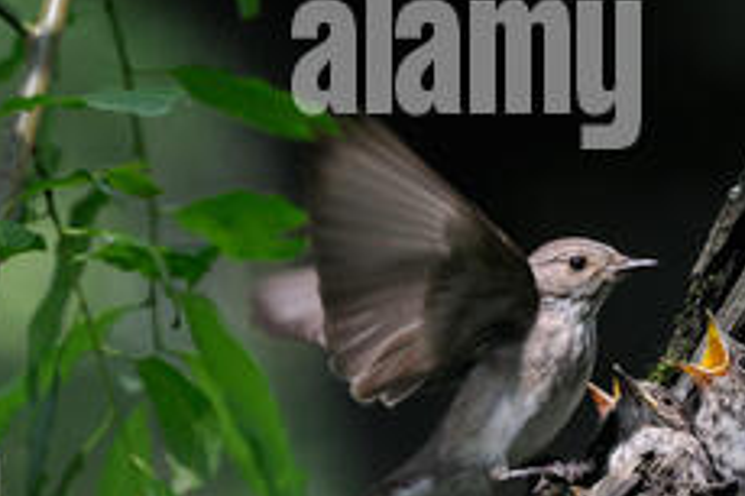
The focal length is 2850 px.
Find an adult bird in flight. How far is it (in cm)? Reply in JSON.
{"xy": [438, 319], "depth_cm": 81.4}
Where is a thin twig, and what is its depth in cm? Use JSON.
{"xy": [137, 137], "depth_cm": 85.0}
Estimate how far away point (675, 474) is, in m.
0.727
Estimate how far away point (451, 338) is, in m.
0.824
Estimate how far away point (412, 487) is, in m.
0.878
